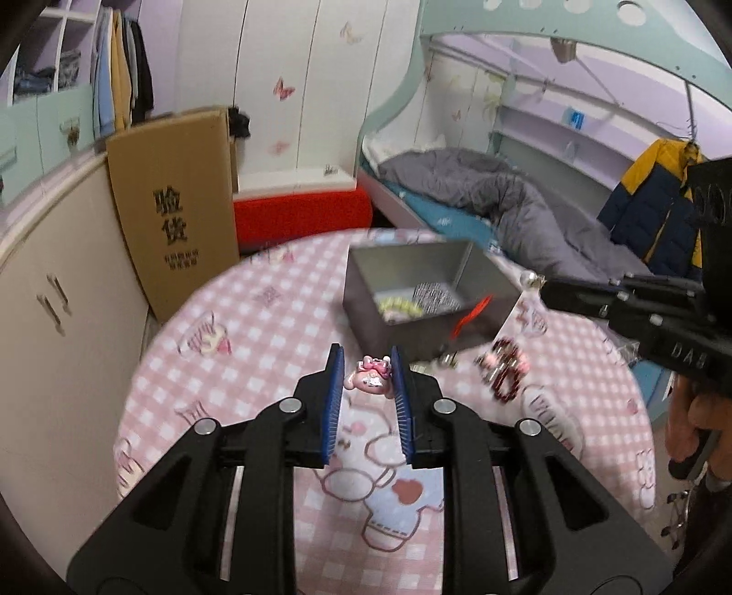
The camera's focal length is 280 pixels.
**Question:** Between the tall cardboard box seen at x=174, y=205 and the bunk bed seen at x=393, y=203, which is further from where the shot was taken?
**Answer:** The bunk bed, it's more distant.

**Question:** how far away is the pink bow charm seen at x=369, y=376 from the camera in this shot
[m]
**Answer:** Looks like 0.12 m.

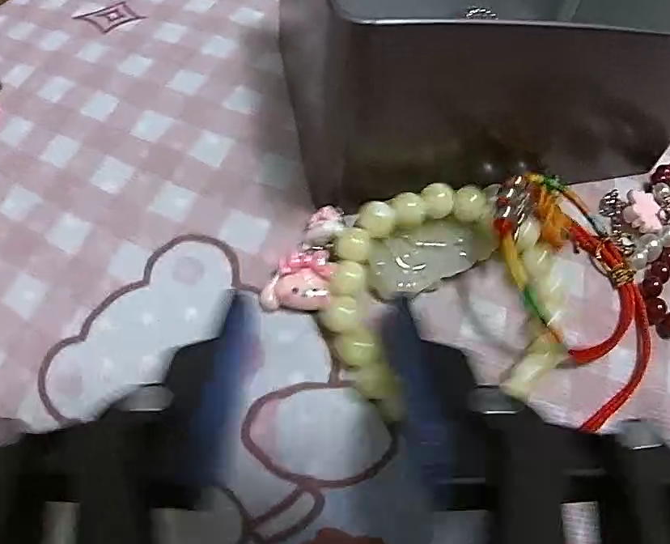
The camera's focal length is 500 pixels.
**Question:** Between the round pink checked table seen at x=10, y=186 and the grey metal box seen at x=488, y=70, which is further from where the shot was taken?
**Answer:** The round pink checked table, it's more distant.

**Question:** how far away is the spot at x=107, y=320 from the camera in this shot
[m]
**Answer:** Looks like 0.12 m.

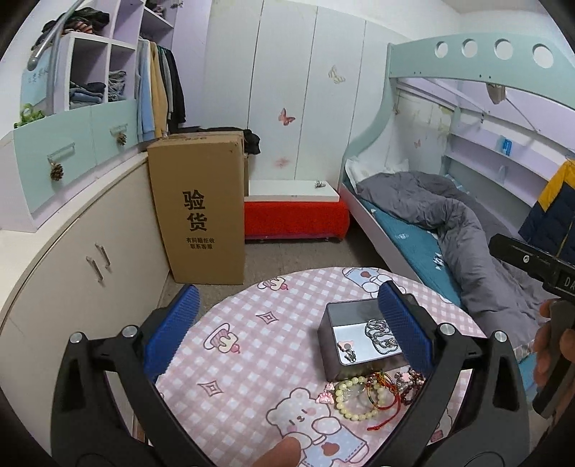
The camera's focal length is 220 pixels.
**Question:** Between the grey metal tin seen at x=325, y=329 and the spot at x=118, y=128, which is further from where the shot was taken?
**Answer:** The spot at x=118, y=128, it's more distant.

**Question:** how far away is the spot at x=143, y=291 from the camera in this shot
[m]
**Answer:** Looks like 0.82 m.

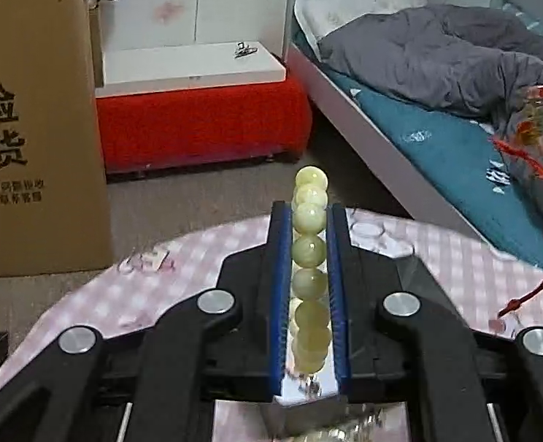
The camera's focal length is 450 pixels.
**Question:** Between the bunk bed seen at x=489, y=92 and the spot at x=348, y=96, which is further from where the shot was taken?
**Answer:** The spot at x=348, y=96, it's more distant.

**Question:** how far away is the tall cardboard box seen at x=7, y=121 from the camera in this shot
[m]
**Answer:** Looks like 0.91 m.

